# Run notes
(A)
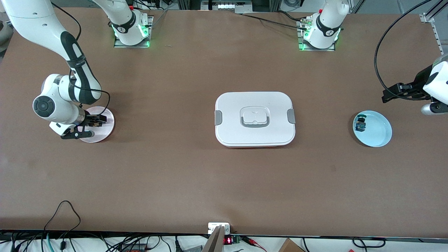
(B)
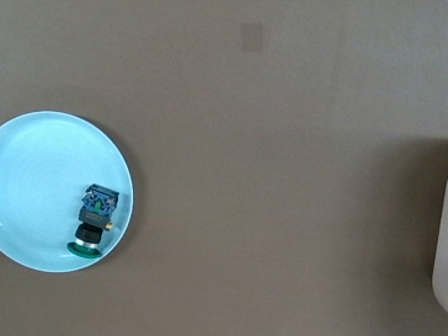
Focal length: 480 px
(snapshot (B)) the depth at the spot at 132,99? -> roughly 0.525 m
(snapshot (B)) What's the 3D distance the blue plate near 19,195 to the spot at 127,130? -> roughly 0.146 m
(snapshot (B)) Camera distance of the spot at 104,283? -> roughly 0.555 m
